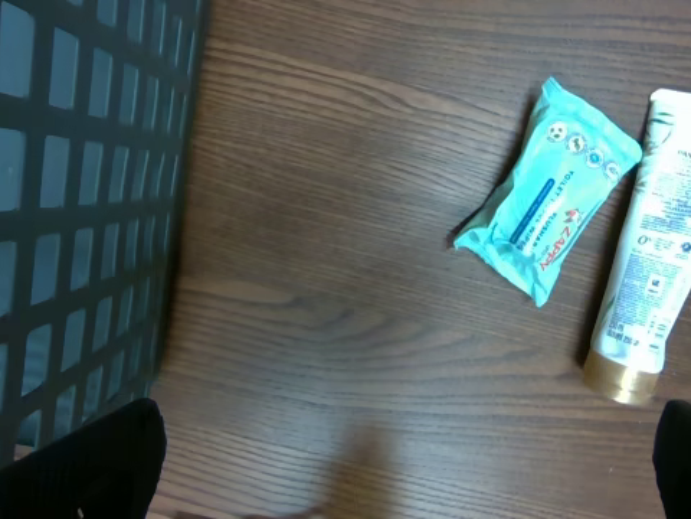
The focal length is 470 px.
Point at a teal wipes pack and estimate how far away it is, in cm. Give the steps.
Pixel: (580, 153)
Edges: (494, 269), (599, 111)
Apparent size = sqrt((599 - 494)^2 + (269 - 111)^2) = 190 px
Actual size: about 12.5 cm
Distance = focal length * actual size / apparent size = 470 * 12.5 / 190 = 30.9 cm
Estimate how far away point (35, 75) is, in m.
0.15
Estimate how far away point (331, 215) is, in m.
0.34
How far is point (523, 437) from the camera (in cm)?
36.7
